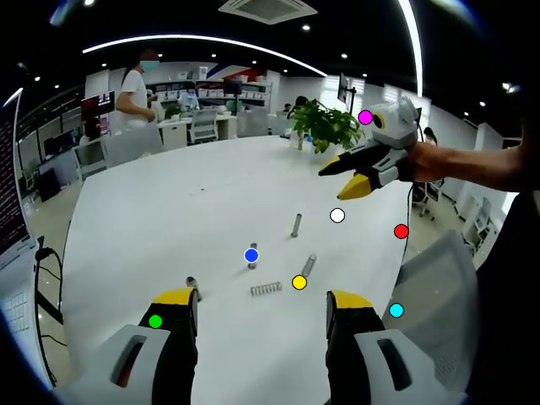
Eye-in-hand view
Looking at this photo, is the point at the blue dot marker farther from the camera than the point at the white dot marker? no
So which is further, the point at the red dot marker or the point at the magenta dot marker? the point at the magenta dot marker
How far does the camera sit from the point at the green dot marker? about 58 millimetres
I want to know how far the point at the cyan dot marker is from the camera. about 252 millimetres
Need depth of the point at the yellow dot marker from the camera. about 300 millimetres
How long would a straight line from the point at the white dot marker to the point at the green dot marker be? about 506 millimetres
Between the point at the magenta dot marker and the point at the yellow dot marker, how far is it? about 5967 millimetres
